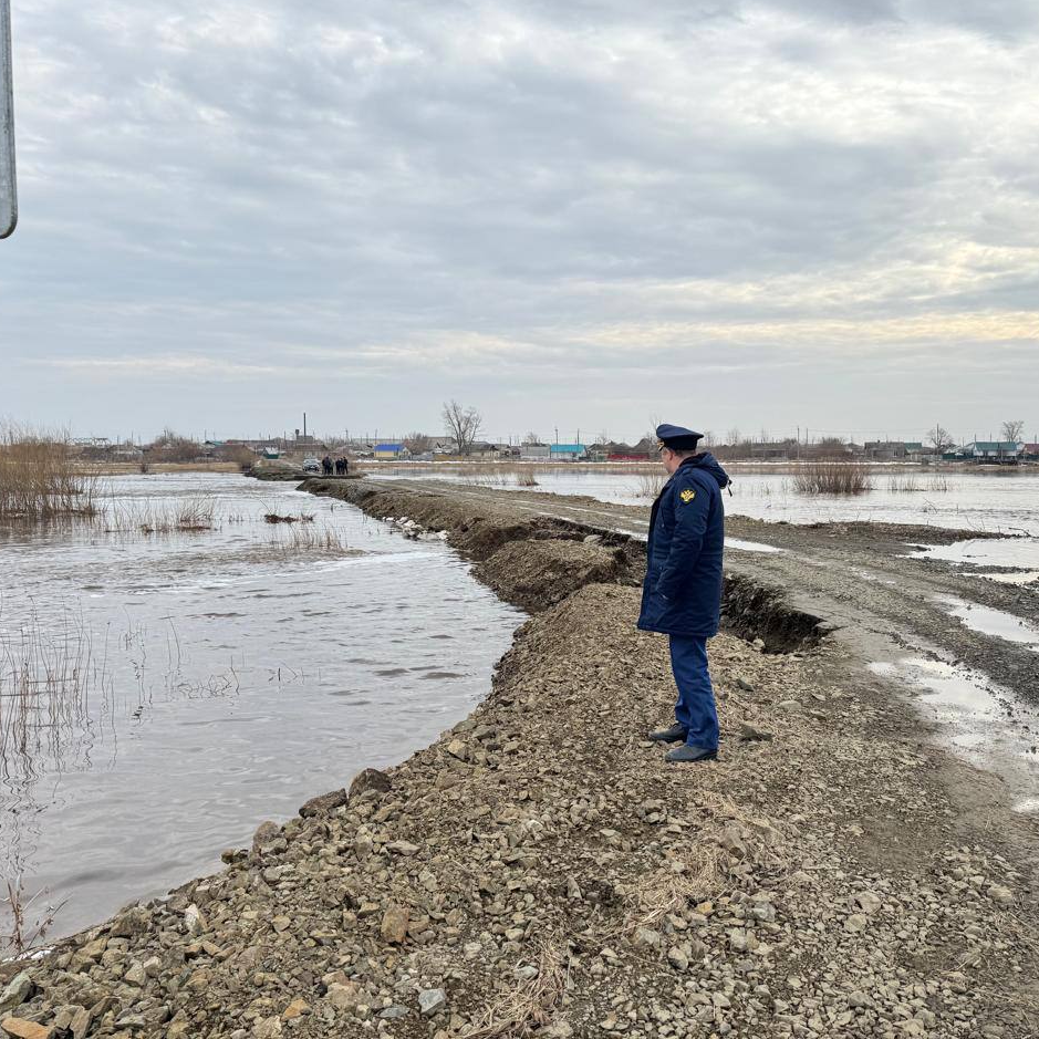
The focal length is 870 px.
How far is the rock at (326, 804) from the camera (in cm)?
568.4
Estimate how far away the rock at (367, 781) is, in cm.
585.5
